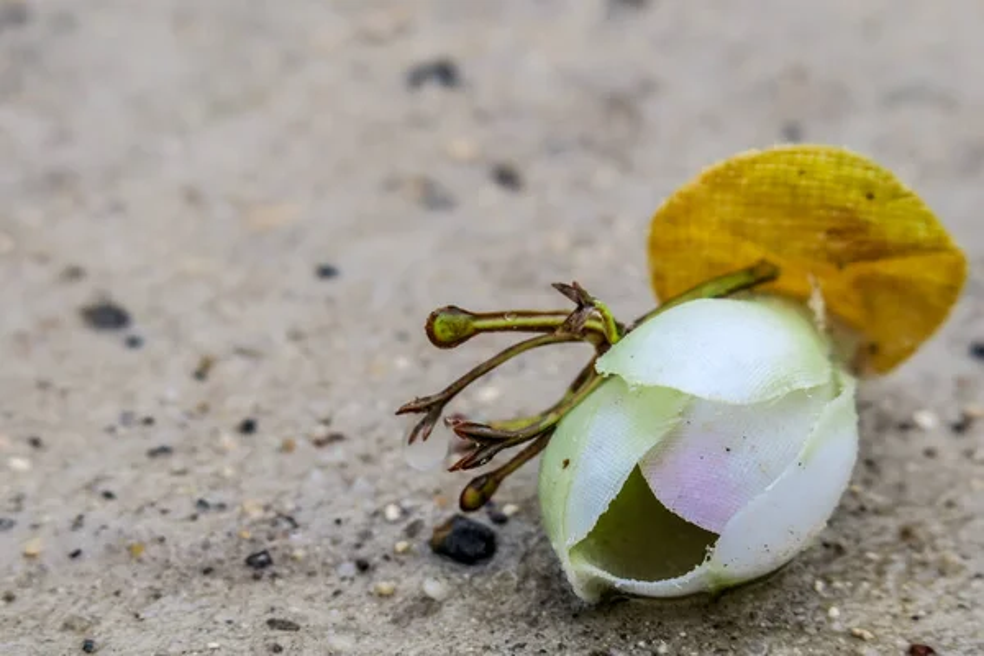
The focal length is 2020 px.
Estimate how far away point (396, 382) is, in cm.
20.2
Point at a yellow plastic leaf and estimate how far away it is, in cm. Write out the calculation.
Pixel: (817, 241)
Opposite edges: (669, 199), (961, 284)
Span in the image = sqrt((961 - 669)^2 + (284 - 199)^2) = 304 px
Real span ≈ 2.6 cm
Distance = focal length * real span / span in the image = 2020 * 2.6 / 304 = 17.3 cm
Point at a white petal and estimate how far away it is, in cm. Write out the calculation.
Pixel: (758, 519)
Opposite edges: (591, 601), (856, 450)
Span in the image = sqrt((856 - 591)^2 + (601 - 450)^2) = 305 px
Real span ≈ 2.4 cm
Distance = focal length * real span / span in the image = 2020 * 2.4 / 305 = 15.9 cm
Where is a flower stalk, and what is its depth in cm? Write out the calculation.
Pixel: (555, 333)
Opposite edges: (410, 441), (765, 261)
Span in the image = sqrt((765 - 410)^2 + (441 - 261)^2) = 398 px
Real span ≈ 3.1 cm
Distance = focal length * real span / span in the image = 2020 * 3.1 / 398 = 15.7 cm
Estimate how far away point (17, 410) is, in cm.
19.6
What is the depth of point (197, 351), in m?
0.206
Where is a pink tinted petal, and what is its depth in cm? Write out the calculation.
Pixel: (728, 455)
Opposite edges: (656, 497), (832, 394)
Span in the image = sqrt((832 - 656)^2 + (497 - 394)^2) = 204 px
Real span ≈ 1.6 cm
Distance = focal length * real span / span in the image = 2020 * 1.6 / 204 = 15.8 cm
